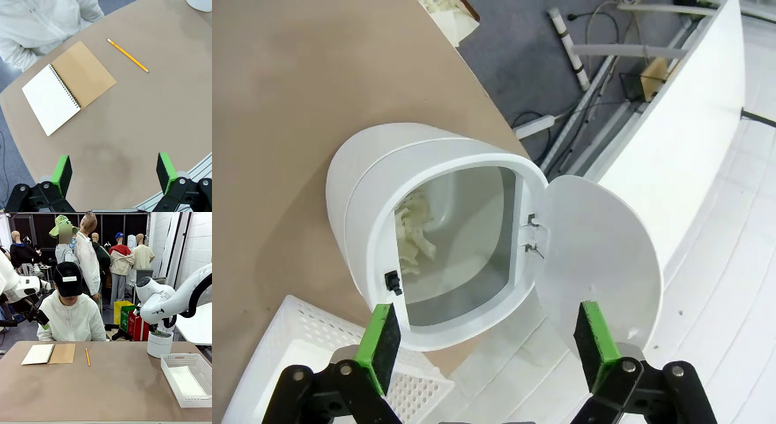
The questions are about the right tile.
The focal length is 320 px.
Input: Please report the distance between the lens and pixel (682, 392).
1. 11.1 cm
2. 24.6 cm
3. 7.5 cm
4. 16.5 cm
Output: 3
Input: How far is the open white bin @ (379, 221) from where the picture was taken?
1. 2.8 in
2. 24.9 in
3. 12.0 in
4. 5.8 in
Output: 4
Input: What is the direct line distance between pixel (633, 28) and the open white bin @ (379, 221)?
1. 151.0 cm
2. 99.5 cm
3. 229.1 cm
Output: 3
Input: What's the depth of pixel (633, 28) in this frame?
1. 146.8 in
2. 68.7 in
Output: 2
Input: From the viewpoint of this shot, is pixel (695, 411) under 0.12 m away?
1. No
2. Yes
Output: 2
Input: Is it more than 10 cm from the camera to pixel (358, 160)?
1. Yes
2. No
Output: 1
